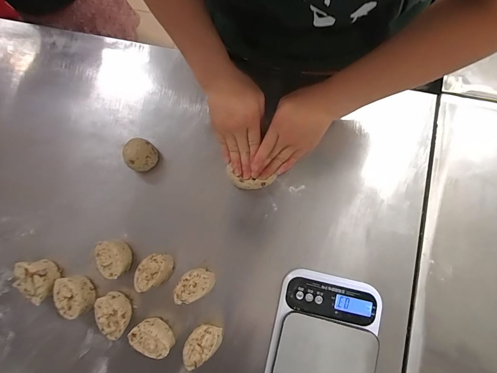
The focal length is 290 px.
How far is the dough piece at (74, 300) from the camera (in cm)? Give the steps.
Endpoints: (74, 276), (74, 319)
Real size ≈ 6.5 cm
Apparent size = 319 - 276 = 43 px
Distance from the camera = focal length · real size / apparent size = 290 · 6.5 / 43 = 43.8 cm
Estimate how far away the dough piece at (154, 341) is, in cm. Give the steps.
Endpoints: (133, 327), (168, 353)
Real size ≈ 6.4 cm
Apparent size = √((168 - 133)² + (353 - 327)²) = 44 px
Distance from the camera = focal length · real size / apparent size = 290 · 6.4 / 44 = 42.2 cm
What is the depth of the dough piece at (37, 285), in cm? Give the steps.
Endpoints: (13, 275), (61, 275)
Real size ≈ 7.3 cm
Apparent size = 61 - 13 = 48 px
Distance from the camera = focal length · real size / apparent size = 290 · 7.3 / 48 = 44.1 cm
